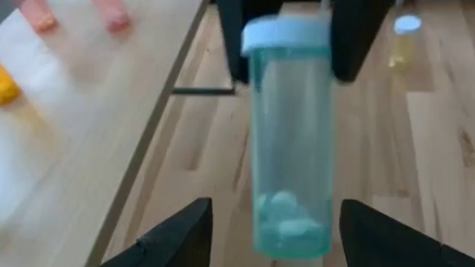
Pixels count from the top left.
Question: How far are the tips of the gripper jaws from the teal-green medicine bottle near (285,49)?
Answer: Approximately 50 millimeters.

